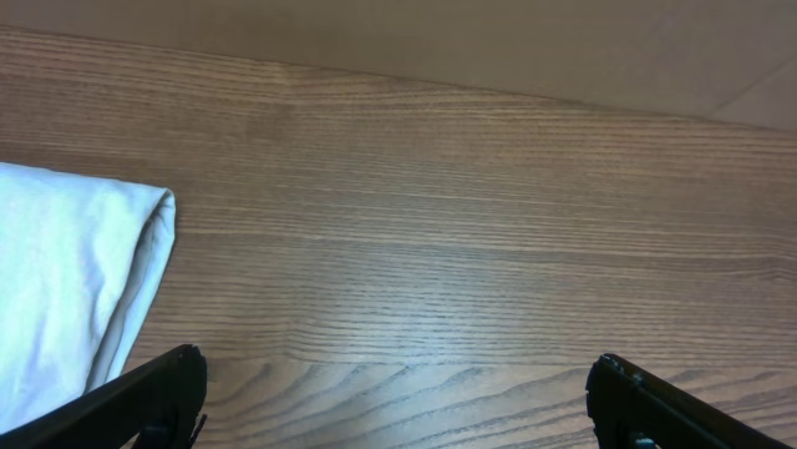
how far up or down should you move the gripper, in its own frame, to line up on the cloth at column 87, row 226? Shift 3.0 cm down.
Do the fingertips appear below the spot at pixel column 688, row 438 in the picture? No.
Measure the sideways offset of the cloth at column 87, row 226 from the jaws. Maybe 18.1 cm left.
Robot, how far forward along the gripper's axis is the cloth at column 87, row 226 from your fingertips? That'd be 13.7 cm.
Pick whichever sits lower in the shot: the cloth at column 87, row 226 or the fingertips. In the shot, the fingertips appear lower than the cloth at column 87, row 226.
